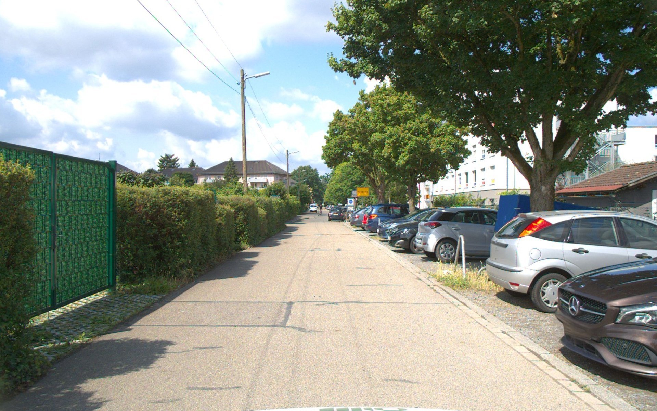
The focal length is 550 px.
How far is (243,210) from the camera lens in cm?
1941

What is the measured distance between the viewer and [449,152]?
23.6 m

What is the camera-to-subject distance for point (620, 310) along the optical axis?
4851mm

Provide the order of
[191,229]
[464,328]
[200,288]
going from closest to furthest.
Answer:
[464,328], [200,288], [191,229]

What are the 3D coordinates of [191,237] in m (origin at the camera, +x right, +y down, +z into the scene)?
(-2.79, 0.65, 10.79)

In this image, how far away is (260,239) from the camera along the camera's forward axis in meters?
22.2

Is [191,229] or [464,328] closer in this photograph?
[464,328]

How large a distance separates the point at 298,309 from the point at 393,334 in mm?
2045

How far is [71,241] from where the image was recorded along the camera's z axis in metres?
7.85

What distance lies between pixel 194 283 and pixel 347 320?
4.27 m

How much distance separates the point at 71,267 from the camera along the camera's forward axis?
7.83 metres

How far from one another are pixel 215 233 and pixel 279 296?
479 cm

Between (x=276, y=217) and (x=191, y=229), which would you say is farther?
(x=276, y=217)

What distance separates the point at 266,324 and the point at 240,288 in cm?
290

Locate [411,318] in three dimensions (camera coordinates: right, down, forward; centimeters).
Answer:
(105, 151, 752)

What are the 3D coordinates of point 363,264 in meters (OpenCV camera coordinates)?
(0.77, 1.56, 14.54)

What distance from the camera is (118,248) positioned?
975cm

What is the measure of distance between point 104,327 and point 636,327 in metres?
5.80

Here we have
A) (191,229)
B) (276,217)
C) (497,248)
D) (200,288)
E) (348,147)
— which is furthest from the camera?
(348,147)

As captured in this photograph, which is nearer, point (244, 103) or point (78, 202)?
point (78, 202)

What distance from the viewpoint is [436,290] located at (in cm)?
1019

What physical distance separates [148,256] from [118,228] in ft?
2.75

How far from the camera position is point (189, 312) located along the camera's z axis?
7814 mm
